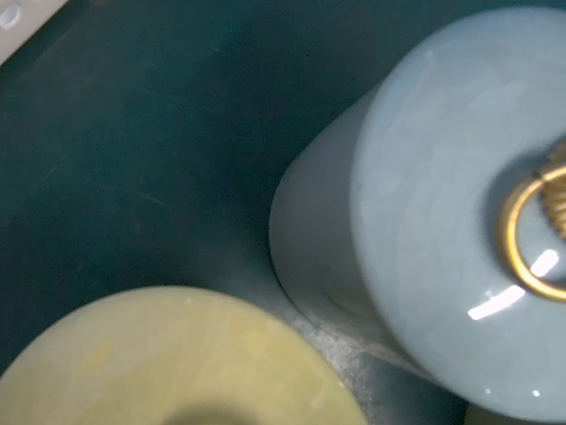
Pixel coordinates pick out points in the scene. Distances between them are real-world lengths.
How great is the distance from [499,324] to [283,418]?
45 mm

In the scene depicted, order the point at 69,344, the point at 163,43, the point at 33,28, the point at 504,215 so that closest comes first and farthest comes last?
the point at 69,344 < the point at 504,215 < the point at 33,28 < the point at 163,43

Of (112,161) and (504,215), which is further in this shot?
(112,161)

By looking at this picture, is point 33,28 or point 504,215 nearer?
point 504,215

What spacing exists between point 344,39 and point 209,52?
0.055m

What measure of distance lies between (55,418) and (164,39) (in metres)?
0.139

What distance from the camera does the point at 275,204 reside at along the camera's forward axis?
6.53 inches

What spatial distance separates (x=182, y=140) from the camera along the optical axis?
0.168m

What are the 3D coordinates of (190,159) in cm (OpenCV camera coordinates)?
(-3.7, -1.9, 16.8)

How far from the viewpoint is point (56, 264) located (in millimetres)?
153

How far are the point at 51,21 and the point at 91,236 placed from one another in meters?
0.081

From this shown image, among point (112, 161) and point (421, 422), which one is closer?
point (112, 161)

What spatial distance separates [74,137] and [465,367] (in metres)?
0.139

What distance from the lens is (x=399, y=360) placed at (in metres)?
0.115

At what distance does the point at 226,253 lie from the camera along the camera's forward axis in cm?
17.0

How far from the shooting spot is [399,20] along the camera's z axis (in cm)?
19.5

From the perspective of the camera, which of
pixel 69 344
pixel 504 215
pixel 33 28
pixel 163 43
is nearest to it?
pixel 69 344

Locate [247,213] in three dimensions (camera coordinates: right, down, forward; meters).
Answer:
(-0.015, 0.001, 0.173)

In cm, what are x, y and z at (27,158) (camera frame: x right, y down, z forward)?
(-9.7, -1.9, 15.2)

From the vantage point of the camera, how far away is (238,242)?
171 mm

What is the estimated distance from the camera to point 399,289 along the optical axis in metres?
0.094

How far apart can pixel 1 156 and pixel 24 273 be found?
0.141ft

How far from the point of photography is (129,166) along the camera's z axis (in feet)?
0.531
